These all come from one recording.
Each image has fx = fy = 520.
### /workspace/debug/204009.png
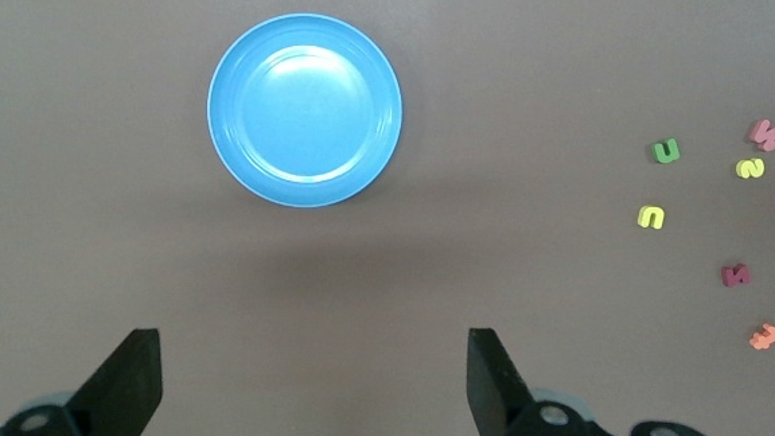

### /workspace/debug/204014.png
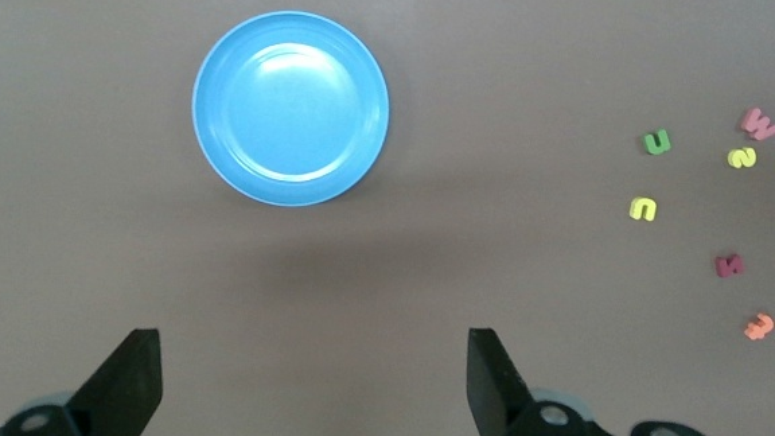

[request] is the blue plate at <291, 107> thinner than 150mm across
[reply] no
